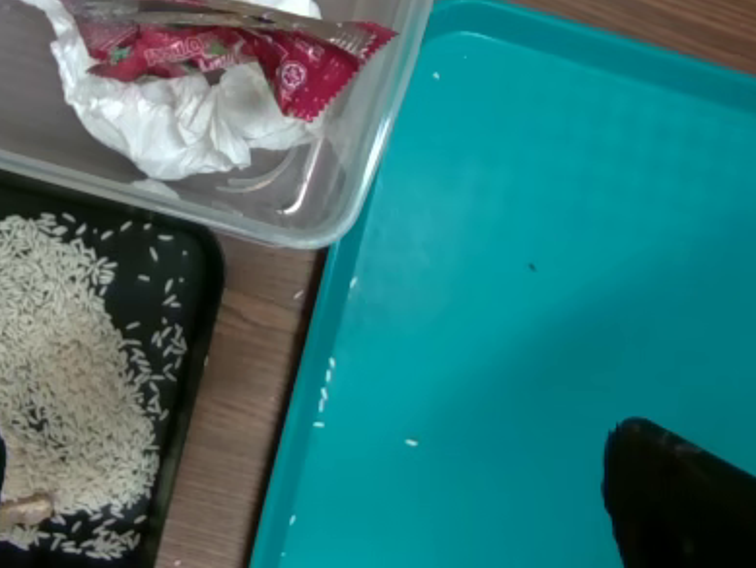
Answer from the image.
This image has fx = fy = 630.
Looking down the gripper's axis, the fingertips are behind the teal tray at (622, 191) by 23.8 centimeters.
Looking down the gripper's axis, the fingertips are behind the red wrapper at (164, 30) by 18.8 centimeters.
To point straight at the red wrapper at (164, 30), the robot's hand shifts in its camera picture up.
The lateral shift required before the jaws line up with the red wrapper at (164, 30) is 5.6 centimeters left.
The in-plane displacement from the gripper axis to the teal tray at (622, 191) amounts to 16.9 centimeters right and 6.2 centimeters down.
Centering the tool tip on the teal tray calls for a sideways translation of 16.9 centimeters right.
